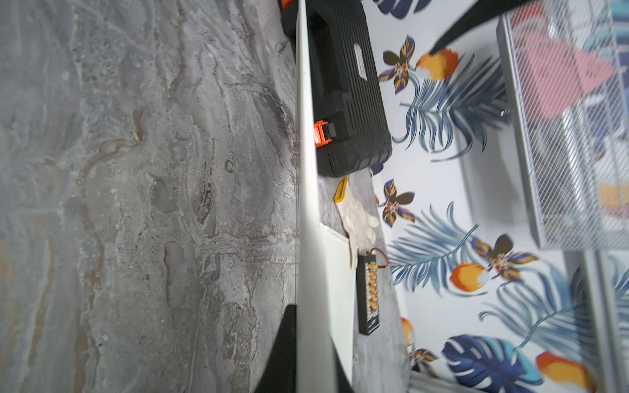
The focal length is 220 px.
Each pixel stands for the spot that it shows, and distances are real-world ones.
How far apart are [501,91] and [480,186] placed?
0.205 metres

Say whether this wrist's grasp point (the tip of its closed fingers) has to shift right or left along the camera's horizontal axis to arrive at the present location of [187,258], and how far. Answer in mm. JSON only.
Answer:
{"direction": "left", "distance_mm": 114}

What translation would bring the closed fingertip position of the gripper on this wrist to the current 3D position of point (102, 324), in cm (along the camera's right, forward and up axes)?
(-14.6, 6.0, -3.6)

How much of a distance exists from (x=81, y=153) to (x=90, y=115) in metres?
0.029

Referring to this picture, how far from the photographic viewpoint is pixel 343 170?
38.0cm

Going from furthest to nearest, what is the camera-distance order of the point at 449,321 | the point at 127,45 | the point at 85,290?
the point at 449,321
the point at 127,45
the point at 85,290

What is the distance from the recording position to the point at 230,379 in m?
0.225

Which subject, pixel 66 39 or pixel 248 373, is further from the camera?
pixel 248 373

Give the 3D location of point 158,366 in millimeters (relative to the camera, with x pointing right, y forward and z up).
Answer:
(-121, 178, -130)

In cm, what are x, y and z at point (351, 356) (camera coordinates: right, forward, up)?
(8.5, 42.5, -29.2)

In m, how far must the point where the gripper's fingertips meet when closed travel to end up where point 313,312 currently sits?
0.019

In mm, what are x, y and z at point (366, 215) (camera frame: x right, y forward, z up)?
(155, 579, -53)

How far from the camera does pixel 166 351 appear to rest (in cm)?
18.4

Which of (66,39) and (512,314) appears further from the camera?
(512,314)

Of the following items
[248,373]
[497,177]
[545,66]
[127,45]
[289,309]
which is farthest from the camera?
[497,177]

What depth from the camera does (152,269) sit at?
184 mm

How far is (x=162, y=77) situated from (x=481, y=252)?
2.421ft

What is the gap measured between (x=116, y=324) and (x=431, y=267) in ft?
2.336

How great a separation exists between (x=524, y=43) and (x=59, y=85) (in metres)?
0.615

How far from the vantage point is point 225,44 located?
28.2 cm

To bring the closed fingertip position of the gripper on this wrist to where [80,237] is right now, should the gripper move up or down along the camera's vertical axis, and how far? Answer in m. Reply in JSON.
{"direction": "up", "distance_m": 0.023}

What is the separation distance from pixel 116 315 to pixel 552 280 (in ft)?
2.609

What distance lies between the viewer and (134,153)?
0.185 metres

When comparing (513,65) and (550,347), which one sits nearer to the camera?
(513,65)

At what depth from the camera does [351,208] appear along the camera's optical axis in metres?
0.507

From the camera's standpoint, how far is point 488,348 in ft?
1.980

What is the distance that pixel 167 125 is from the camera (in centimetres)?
21.1
